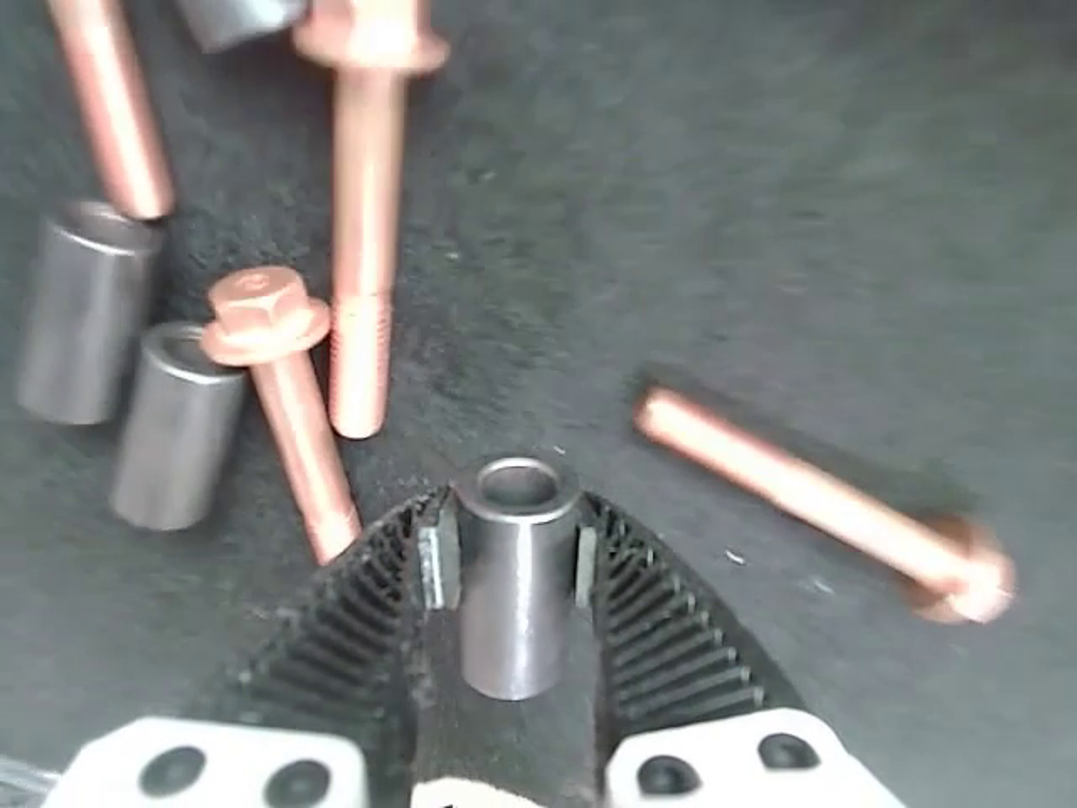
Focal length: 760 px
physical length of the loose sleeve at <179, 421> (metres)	0.04
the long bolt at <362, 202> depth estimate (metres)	0.12
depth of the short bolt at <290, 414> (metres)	0.14
